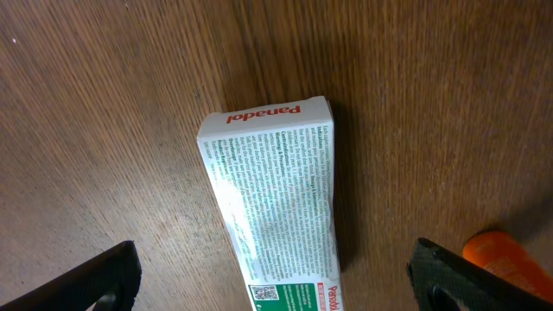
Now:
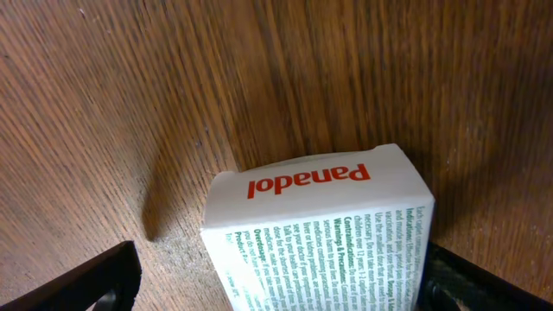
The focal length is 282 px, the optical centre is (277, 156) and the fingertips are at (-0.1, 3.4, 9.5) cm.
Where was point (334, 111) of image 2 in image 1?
[285, 75]
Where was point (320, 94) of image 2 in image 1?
[276, 63]
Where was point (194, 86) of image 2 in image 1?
[195, 55]
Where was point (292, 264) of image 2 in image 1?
[252, 163]
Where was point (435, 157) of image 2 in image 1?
[354, 109]
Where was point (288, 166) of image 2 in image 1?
[254, 109]
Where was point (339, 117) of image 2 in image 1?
[288, 79]
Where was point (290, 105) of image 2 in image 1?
[257, 70]
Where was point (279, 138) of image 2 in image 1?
[250, 93]
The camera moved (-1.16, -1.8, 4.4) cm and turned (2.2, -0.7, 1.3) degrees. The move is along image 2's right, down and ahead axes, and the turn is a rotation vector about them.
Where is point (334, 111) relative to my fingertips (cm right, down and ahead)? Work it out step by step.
Match in image 1: (285, 75)
Lens distortion: small
With the camera's turn undone = (285, 75) rotated by (-2.2, 0.7, -1.3) degrees = (287, 86)
Shift in x = 287 - 334 = -47 px
Pixels from centre = 287 - 277 = 10 px
Depth = (focal length · move right - pixels from centre · move ahead) / shift = (282 · (-1.16) - 10 · 4.4) / (-47) = (-327.12 - 44) / (-47) = -371.12 / (-47) = 7.9 cm
Right of the camera = (x - centre x) · depth / focal length = (334 - 277) · 7.9 / 282 = 1.6 cm
Down from the camera = (y - centre y) · depth / focal length = (111 - 156) · 7.9 / 282 = -1.3 cm
From the fingertips = (right, down, depth) - fingertips = (1.6, -1.3, 7.9) - (-0.1, 3.4, 9.5) = (1.7, -4.7, -1.6) cm
Between the fingers? no
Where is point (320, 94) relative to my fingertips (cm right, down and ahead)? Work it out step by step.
Match in image 1: (276, 63)
Lens distortion: small
With the camera's turn undone = (276, 63) rotated by (-2.2, 0.7, -1.3) degrees = (277, 75)
Shift in x = 277 - 320 = -43 px
Pixels from centre = 277 - 277 = 0 px
Depth = (focal length · move right - pixels from centre · move ahead) / shift = (282 · (-1.16) - 0 · 4.4) / (-43) = (-327.12 - 0) / (-43) = -327.12 / (-43) = 7.6 cm
Right of the camera = (x - centre x) · depth / focal length = (320 - 277) · 7.6 / 282 = 1.2 cm
Down from the camera = (y - centre y) · depth / focal length = (94 - 156) · 7.6 / 282 = -1.7 cm
From the fingertips = (right, down, depth) - fingertips = (1.2, -1.7, 7.6) - (-0.1, 3.4, 9.5) = (1.3, -5.1, -1.9) cm
Between the fingers? no
